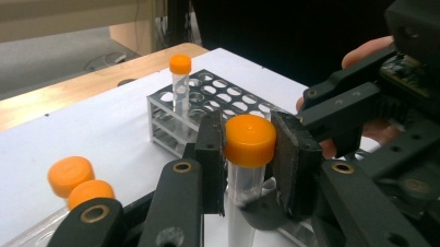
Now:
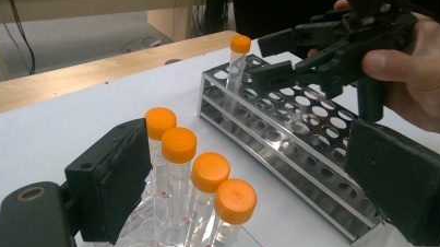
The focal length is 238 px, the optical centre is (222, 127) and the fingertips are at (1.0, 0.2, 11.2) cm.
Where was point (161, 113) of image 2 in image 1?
[71, 165]
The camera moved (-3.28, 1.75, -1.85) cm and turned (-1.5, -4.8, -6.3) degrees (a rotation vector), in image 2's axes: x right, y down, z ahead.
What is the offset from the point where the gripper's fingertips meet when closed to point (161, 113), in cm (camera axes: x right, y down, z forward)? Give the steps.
Match in image 1: (71, 165)
Lens distortion: small
Without the rotation = (71, 165) rotated by (1.5, 4.8, 6.3) degrees = (95, 142)
Parallax in x = 95 - 161 = -66 px
Pixels from centre = 95 - 222 = -127 px
Depth = (focal length * move right - pixels from centre * move ahead) / parallax = (238 * (-3.28) - (-127) * (-1.85)) / (-66) = (-780.64 - 234.95) / (-66) = -1015.59 / (-66) = 15.4 cm
Right of the camera = (x - centre x) * depth / focal length = (161 - 222) * 15.4 / 238 = -3.9 cm
Down from the camera = (y - centre y) * depth / focal length = (113 - 127) * 15.4 / 238 = -0.9 cm
Offset = (right, down, depth) - fingertips = (-3.9, -0.9, 15.4) - (1.0, 0.2, 11.2) = (-4.9, -1.1, 4.2) cm
Between the fingers? no
